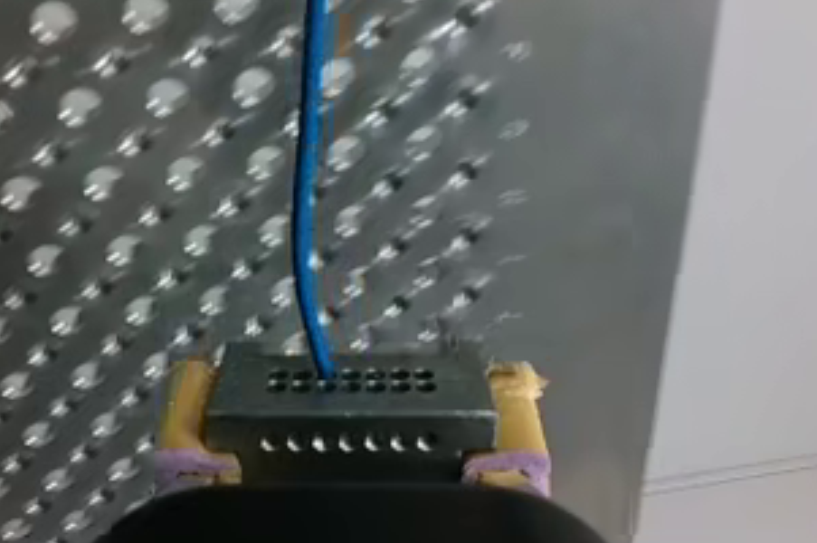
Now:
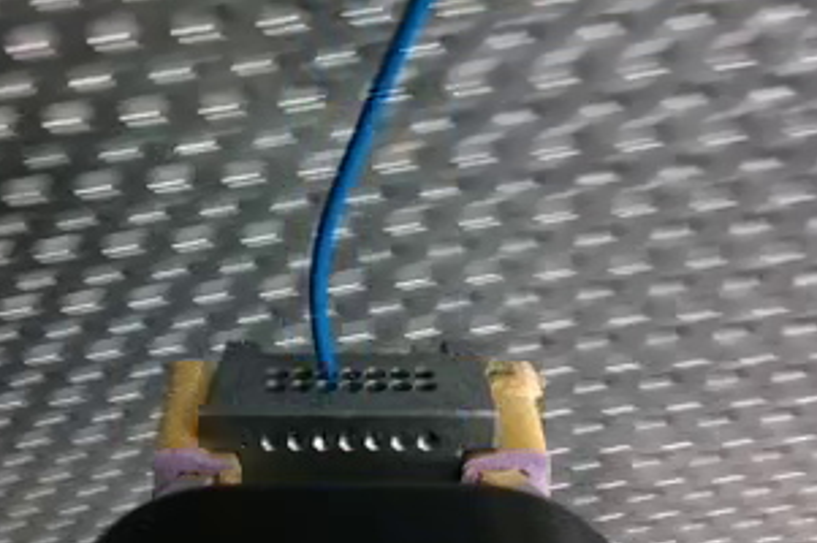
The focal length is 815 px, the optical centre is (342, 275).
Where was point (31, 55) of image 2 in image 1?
out of view
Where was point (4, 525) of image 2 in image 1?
out of view
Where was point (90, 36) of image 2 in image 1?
out of view
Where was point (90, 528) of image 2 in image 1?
out of view
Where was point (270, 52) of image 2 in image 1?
out of view
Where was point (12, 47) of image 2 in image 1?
out of view
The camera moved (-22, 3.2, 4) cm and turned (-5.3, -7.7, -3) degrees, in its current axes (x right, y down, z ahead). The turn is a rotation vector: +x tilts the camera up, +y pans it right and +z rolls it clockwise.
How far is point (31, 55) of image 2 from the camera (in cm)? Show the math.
In image 1: out of view, so can't triangulate
Estimated depth ≈ 19.3 cm
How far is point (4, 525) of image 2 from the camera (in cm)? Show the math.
In image 1: out of view, so can't triangulate
Estimated depth ≈ 32.0 cm
